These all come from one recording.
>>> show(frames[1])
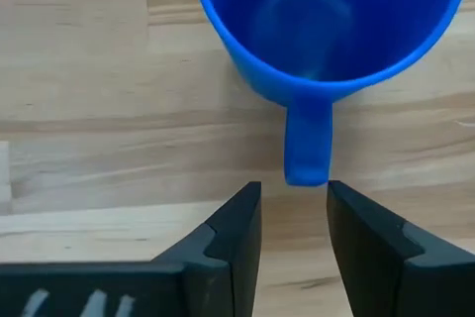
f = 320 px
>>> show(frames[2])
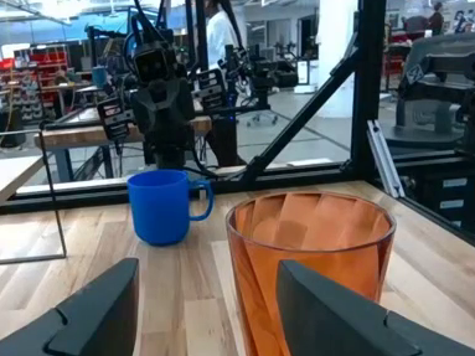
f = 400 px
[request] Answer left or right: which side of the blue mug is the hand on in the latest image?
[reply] right
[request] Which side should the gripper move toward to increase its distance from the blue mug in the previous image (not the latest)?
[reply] left
